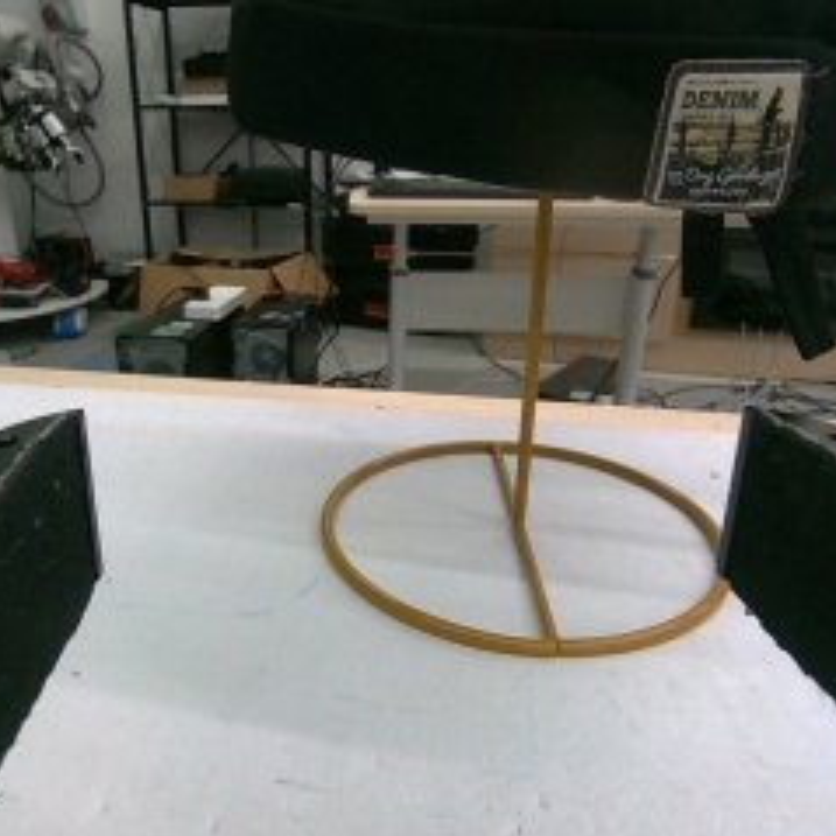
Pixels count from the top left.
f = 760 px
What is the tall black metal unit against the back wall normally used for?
It is a shelving rack, normally used for storing things.
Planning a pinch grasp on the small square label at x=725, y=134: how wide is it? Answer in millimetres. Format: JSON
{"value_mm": 30}
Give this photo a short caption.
Gold display stand in a robotics workspace
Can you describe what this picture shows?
A black item with a denim-brand patch rests on a gold wire stand with a round base, on a white tabletop between two dark gripper fingers, with a cluttered workshop behind.
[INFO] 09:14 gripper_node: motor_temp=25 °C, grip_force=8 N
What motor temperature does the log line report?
The log line reports a motor temperature of 25 °C.
